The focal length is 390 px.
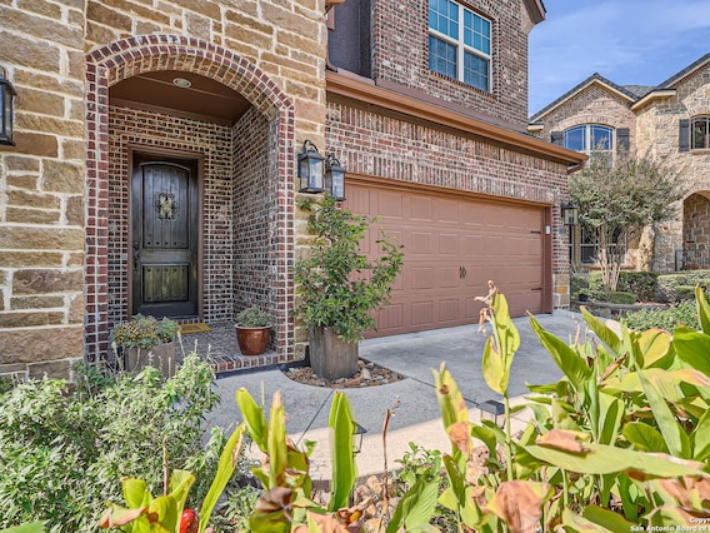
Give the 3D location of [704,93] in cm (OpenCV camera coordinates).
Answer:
(1130, -561, 1295)

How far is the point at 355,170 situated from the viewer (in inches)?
187

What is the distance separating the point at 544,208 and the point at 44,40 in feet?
24.4

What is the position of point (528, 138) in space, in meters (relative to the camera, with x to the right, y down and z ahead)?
(2.86, -2.12, 6.55)

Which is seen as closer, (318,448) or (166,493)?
(166,493)

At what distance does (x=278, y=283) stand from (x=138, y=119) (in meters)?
3.12

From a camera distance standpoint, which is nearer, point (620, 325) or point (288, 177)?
point (620, 325)

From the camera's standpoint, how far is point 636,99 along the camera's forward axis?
13659 mm

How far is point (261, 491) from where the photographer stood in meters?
1.70

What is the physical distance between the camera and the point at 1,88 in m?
2.28

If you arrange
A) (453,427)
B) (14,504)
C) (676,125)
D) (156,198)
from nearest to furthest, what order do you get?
(453,427) < (14,504) < (156,198) < (676,125)

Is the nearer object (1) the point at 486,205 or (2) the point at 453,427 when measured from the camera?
(2) the point at 453,427

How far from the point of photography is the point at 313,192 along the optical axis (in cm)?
398

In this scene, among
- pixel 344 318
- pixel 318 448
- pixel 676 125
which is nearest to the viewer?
pixel 318 448

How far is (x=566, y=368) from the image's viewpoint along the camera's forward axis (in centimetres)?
84

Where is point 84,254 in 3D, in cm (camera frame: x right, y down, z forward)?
(-196, -9, 280)

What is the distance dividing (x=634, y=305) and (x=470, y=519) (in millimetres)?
9470

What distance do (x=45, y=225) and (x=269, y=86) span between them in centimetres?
228

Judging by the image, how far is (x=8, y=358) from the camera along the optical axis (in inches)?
96.9

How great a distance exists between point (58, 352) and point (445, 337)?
4.43 metres

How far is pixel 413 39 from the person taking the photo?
647 cm

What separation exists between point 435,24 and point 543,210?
152 inches

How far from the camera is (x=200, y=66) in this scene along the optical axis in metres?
3.51
